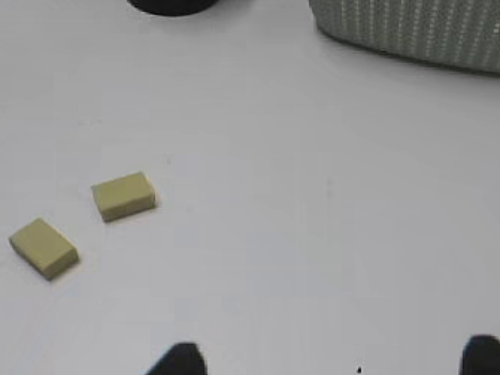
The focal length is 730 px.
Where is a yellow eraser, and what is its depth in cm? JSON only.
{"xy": [130, 194], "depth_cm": 41.6}
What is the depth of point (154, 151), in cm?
45.0
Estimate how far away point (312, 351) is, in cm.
37.0
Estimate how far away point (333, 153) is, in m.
0.458
